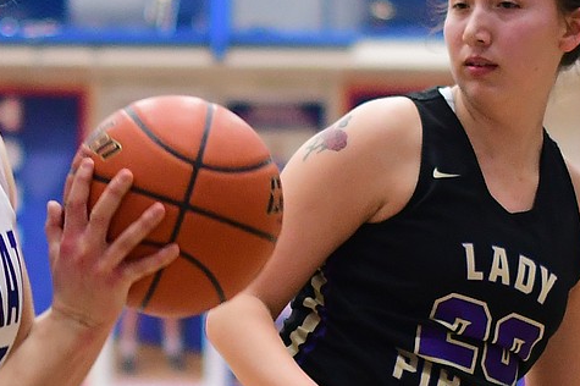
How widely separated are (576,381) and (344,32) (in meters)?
10.6

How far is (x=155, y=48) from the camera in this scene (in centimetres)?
1667

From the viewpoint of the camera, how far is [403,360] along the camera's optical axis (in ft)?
17.6

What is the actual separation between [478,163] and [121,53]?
11.2m

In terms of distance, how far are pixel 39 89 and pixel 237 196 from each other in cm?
1225

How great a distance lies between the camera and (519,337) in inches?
218

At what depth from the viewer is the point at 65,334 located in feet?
14.8

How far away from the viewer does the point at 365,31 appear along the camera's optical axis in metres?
16.9

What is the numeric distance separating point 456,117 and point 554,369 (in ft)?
2.42

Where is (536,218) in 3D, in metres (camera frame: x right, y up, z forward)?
(0.43, -0.04, 5.62)

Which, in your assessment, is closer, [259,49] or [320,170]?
[320,170]

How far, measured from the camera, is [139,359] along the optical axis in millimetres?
16978

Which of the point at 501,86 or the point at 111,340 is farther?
the point at 111,340

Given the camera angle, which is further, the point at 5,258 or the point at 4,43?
the point at 4,43

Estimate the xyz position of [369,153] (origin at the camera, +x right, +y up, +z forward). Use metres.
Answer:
(0.13, 0.07, 5.39)

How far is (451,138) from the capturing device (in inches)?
219

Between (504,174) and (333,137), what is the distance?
0.38m

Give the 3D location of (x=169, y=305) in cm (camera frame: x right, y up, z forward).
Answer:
(-19, -17, 495)

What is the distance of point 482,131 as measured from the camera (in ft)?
18.6

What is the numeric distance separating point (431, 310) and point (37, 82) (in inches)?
465

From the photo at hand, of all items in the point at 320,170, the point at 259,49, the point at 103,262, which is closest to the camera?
the point at 103,262

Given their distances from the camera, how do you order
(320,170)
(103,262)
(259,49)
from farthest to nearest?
(259,49) → (320,170) → (103,262)

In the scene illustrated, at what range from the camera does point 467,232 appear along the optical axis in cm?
541
